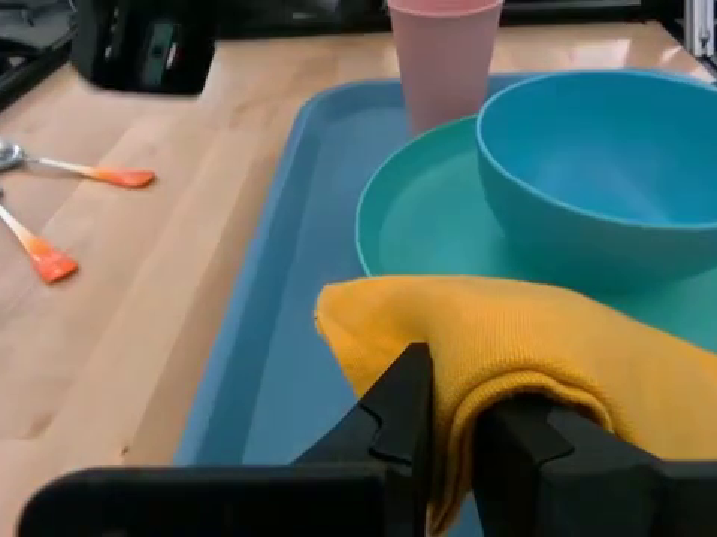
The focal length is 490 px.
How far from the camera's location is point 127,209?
0.379 metres

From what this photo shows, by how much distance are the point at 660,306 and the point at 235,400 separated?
0.725ft

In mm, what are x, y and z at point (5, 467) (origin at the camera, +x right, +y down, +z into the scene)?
(-163, 93, 233)

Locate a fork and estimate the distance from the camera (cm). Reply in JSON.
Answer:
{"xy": [3, 214], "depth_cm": 38.2}

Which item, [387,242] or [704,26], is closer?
[387,242]

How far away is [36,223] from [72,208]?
0.086ft

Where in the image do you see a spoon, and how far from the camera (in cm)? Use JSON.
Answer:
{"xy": [38, 158], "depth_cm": 44.7}

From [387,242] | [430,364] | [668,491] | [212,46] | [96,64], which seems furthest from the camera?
[387,242]

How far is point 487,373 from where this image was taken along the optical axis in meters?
0.075

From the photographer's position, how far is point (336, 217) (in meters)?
0.341

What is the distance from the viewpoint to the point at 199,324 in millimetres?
285

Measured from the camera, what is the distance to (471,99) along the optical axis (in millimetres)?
357

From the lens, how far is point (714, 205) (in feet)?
0.782

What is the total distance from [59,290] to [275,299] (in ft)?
0.484

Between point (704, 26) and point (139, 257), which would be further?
point (704, 26)

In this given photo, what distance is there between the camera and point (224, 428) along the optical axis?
0.220 metres

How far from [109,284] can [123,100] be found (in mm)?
293

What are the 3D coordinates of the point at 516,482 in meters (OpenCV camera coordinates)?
(0.022, 0.030, 0.066)

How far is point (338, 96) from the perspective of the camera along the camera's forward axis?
442 millimetres
